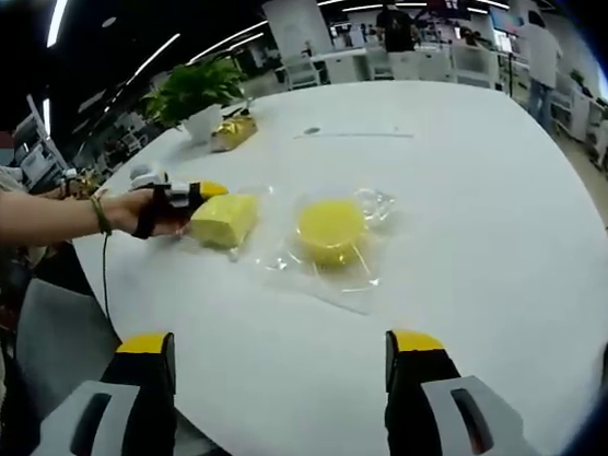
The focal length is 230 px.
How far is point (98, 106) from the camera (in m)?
3.597
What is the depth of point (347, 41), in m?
3.718
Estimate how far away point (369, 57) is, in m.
2.153
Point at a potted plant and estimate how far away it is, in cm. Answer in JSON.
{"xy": [194, 94], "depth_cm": 64.1}
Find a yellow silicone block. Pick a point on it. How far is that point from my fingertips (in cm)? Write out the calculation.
Where the fingertips would meet: pixel (297, 328), depth ≈ 12.8 cm
Yellow silicone block: pixel (223, 221), depth ≈ 31.5 cm
Ahead = object depth − fingertip depth = 31.5 − 12.8 = 18.7 cm
Right of the fingertips ≈ -8.8 cm
Down from the fingertips ≈ -7.3 cm
Straight-line distance = √(ahead² + right² + down²) = √(18.7² + (-8.8)² + (-7.3)²) = 21.9 cm
